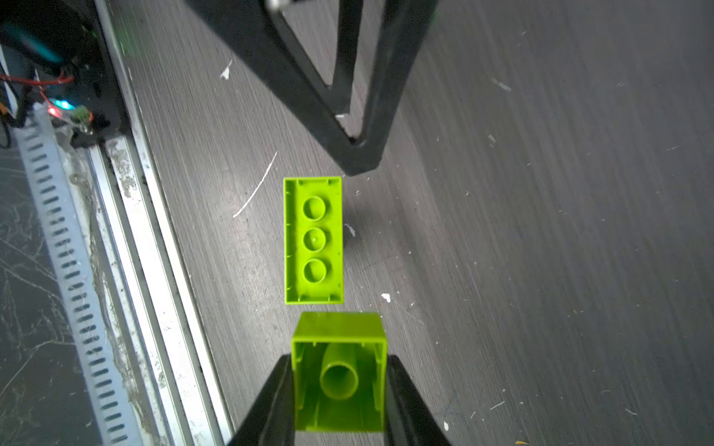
* **the green toy brick at pixel (313, 196) aperture needed:** 31mm.
* **sensor-to-green toy brick at pixel (313, 196) distance:** 133mm.
